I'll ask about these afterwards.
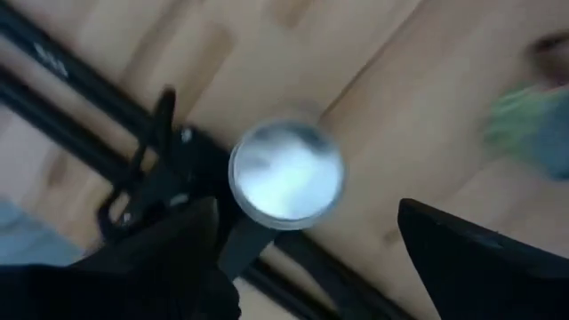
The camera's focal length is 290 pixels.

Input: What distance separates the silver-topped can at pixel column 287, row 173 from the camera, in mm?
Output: 183 mm.
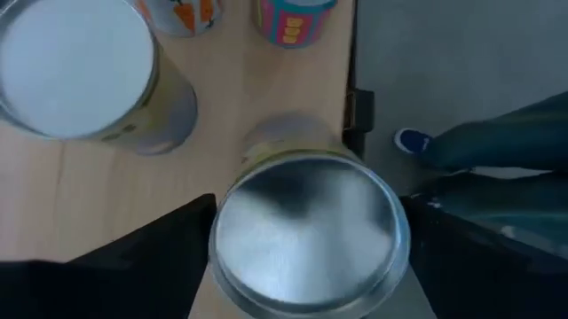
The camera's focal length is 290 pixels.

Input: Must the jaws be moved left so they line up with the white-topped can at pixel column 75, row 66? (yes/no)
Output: Yes.
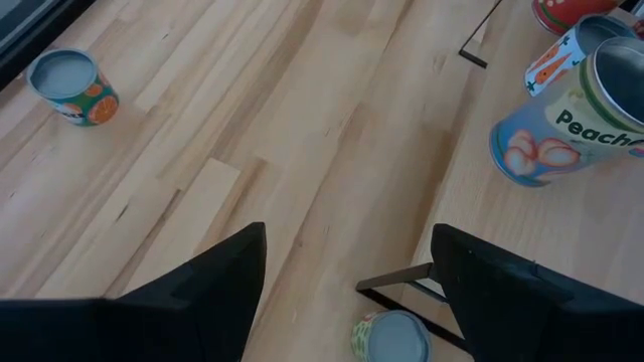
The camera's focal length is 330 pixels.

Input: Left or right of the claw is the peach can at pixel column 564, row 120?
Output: Right.
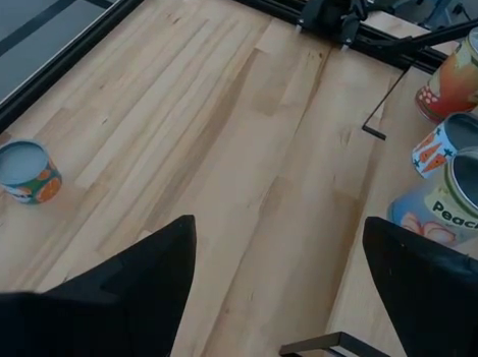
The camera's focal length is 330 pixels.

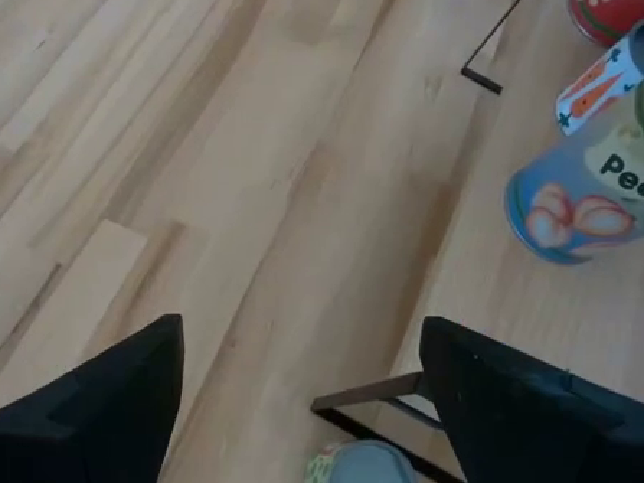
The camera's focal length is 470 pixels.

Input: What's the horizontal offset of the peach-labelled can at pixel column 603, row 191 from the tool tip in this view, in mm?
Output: Right by 149 mm.
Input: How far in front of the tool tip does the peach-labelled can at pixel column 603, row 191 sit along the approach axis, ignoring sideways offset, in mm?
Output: 122 mm.
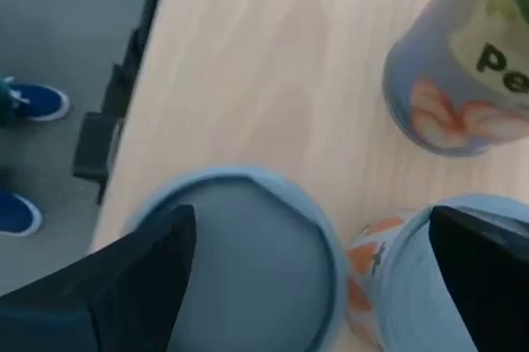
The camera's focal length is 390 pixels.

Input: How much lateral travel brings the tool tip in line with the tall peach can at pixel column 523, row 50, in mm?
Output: Right by 51 mm.
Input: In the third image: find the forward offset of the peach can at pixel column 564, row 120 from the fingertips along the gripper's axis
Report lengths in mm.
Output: 118 mm.
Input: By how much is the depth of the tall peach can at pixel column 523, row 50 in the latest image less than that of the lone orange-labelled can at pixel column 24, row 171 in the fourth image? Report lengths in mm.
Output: 301 mm.
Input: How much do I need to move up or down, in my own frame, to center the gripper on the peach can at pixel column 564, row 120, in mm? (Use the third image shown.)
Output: Up by 23 mm.
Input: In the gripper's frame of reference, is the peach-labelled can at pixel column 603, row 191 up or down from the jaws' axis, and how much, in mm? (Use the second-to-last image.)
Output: Up by 11 mm.
